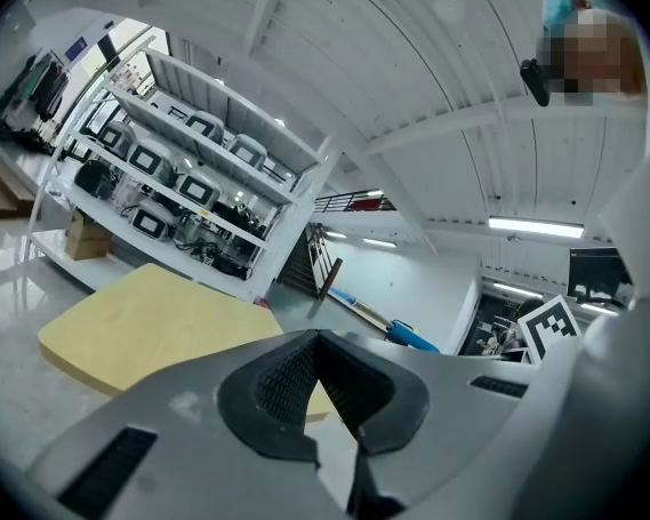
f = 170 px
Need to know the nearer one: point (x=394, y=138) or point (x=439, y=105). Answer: Point (x=439, y=105) is closer.
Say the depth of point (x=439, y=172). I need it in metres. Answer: Its depth is about 1.99 metres.
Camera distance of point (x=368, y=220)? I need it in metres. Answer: About 4.62 metres.
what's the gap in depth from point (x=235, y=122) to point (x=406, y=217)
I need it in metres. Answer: 1.82 metres farther.
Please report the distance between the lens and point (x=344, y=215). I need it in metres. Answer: Around 5.40 metres.
